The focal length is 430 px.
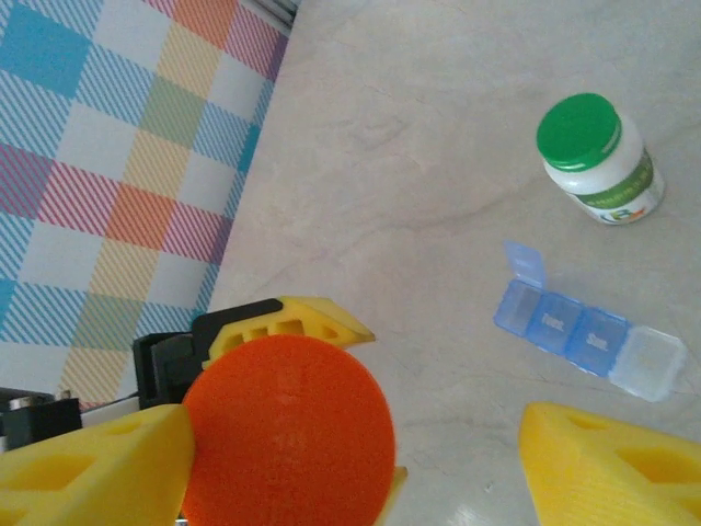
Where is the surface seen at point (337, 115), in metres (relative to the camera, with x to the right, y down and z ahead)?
(-0.010, -0.196, 0.566)

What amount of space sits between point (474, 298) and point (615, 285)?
0.348 feet

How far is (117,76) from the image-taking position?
2.045ft

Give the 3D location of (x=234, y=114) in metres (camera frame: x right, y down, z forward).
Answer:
(-0.193, -0.263, 0.751)

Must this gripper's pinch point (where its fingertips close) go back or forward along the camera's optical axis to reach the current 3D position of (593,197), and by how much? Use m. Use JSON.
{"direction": "forward", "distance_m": 0.164}

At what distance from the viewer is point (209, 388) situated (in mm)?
96

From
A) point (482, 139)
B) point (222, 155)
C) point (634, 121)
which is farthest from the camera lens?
point (222, 155)

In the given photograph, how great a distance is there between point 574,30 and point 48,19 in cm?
62.9

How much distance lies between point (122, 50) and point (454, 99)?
49.6 cm

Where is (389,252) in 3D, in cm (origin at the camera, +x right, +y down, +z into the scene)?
(4.6, -1.2, 44.9)

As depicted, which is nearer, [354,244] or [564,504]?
[564,504]

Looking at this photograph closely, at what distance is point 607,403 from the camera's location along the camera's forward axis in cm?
28.2

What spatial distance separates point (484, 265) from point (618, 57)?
0.19m

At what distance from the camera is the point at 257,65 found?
763mm

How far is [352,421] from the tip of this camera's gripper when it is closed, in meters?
0.001

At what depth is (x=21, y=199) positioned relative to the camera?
0.57 m

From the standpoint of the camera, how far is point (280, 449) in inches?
3.58

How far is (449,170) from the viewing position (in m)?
0.42

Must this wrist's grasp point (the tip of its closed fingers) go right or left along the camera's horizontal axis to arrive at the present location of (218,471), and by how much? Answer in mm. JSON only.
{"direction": "left", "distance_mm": 28}

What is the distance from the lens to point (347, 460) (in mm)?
91

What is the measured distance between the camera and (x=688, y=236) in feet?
0.89

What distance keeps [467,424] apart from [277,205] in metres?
0.40

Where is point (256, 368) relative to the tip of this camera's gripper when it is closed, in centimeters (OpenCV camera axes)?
(-2.1, -1.2, 0.4)

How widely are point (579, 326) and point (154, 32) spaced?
2.275ft

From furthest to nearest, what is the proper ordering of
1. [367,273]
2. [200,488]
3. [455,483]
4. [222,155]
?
[222,155], [367,273], [455,483], [200,488]

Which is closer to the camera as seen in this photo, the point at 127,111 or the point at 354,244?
the point at 354,244

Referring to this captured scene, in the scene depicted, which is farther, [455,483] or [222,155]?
[222,155]
